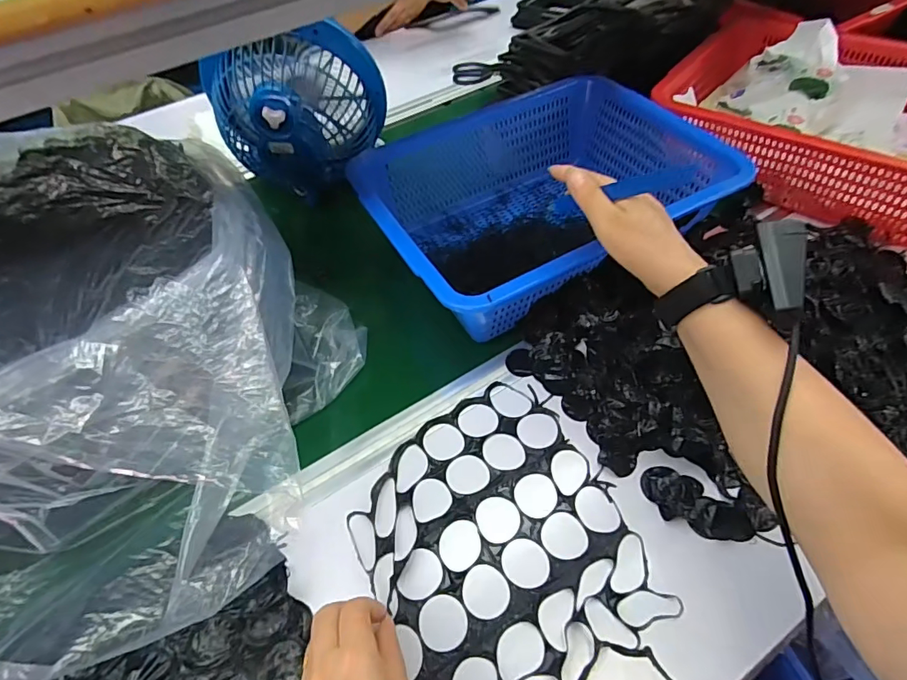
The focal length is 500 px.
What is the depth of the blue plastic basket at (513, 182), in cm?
61.9
